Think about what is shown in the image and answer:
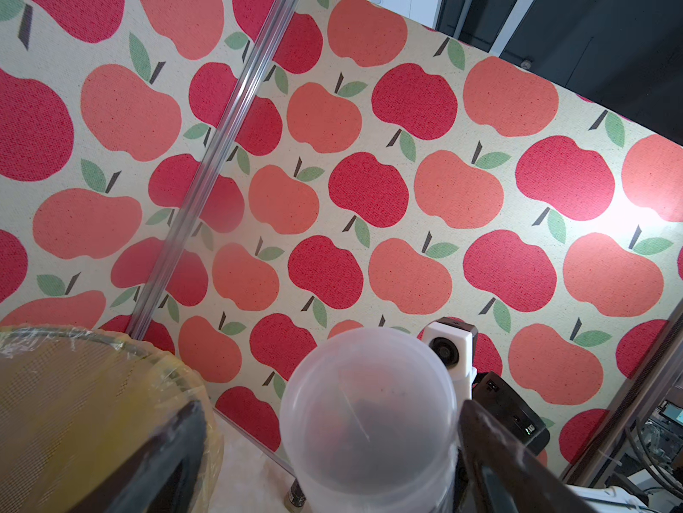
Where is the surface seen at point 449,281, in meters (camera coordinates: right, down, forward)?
(0.235, 0.051, 0.633)

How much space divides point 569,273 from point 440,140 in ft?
1.21

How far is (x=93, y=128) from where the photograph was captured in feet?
1.47

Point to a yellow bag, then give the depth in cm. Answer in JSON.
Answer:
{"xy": [62, 378], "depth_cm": 28.5}

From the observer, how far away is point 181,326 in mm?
739

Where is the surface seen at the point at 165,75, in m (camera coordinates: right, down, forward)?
(-0.328, -0.317, 0.518)

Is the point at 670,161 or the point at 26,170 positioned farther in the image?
the point at 670,161

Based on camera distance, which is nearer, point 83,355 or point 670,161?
point 83,355

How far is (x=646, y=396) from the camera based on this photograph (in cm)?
56.8

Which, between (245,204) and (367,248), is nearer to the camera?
(367,248)

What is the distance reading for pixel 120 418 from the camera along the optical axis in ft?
0.95

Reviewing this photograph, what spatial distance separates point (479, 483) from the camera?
8.6 centimetres

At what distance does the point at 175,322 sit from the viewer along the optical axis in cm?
74.1

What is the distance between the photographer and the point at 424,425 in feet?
0.31

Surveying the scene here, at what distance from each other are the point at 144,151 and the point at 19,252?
0.816 feet

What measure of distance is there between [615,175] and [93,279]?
1.07 m

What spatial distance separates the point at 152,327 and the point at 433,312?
717 mm

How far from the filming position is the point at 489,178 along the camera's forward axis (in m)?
0.61
